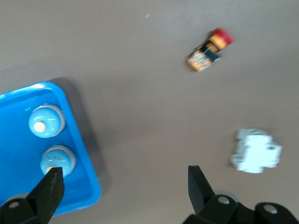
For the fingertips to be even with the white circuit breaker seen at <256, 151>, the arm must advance 222 millimeters.
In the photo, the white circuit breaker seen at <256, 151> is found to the right of the gripper.
